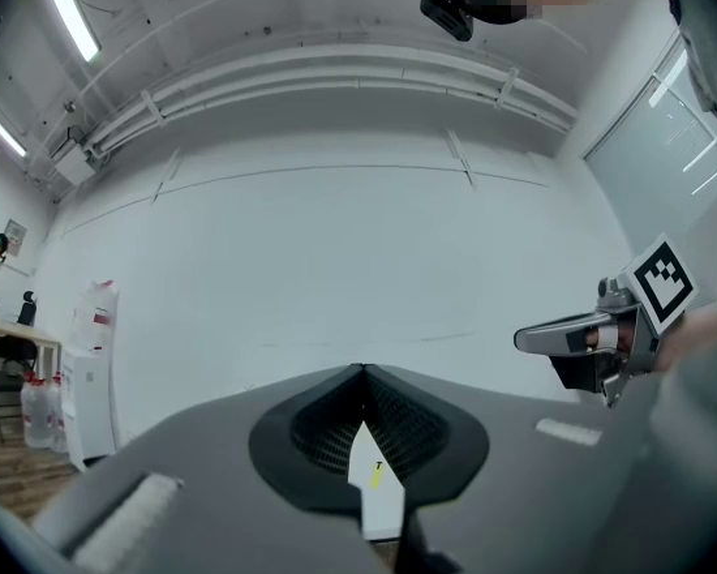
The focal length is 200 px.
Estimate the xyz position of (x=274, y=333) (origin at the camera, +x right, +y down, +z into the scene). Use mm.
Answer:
(-379, 213, 842)

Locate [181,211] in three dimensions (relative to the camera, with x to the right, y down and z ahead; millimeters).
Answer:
(-1200, -491, 1008)

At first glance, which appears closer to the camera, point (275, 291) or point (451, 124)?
point (275, 291)

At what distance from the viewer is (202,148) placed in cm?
119.0

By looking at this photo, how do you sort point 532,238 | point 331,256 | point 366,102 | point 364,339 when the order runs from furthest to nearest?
point 366,102
point 532,238
point 331,256
point 364,339

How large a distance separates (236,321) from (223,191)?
87.6 centimetres

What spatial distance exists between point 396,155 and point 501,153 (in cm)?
103.0

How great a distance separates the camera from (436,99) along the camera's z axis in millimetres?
1418

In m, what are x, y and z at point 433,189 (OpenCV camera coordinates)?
(0.468, -0.601, 1.093)

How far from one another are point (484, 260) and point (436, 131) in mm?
1195

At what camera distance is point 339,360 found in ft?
2.694

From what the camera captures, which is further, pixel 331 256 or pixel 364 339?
pixel 331 256

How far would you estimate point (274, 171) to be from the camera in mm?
1104

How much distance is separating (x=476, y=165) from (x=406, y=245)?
0.979 metres

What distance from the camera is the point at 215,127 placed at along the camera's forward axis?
4.192ft

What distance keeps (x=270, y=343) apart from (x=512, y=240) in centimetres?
147.2

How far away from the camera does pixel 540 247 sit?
1.021 meters

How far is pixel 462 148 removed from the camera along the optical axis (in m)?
1.233

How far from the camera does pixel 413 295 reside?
908mm

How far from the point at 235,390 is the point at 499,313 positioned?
4.372ft

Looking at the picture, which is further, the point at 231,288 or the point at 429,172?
the point at 429,172

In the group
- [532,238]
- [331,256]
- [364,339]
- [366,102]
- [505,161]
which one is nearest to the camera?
[364,339]

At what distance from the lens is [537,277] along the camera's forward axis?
959 millimetres
